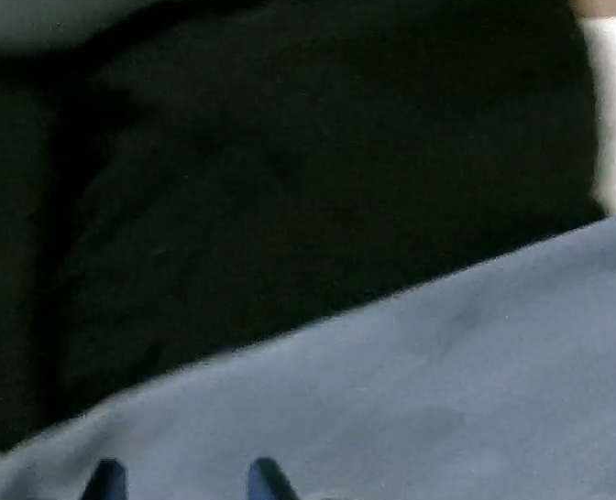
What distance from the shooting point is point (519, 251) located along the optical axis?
0.687ft

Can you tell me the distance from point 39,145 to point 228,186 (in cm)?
7.4

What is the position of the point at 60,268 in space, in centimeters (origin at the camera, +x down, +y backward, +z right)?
(0.6, -22.6, -8.6)

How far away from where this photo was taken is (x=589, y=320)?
20.8 centimetres

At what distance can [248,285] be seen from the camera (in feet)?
0.728

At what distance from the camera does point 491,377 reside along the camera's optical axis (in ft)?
0.673

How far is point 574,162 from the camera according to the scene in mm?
226

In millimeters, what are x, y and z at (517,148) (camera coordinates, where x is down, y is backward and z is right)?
(-35, -226, 73)

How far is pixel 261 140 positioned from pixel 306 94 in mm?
22

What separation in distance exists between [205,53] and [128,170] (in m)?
0.050

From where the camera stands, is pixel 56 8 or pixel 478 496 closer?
pixel 478 496

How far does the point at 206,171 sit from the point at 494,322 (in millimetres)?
107

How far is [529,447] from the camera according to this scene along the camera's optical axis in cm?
19.3

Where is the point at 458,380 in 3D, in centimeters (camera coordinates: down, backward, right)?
(4.0, -20.6, 4.8)

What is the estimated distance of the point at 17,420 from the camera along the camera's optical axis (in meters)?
0.206

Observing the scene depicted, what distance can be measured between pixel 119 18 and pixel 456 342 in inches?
6.78

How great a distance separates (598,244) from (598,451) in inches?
2.57

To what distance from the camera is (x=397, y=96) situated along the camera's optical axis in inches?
8.94

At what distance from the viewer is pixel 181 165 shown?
0.754 feet
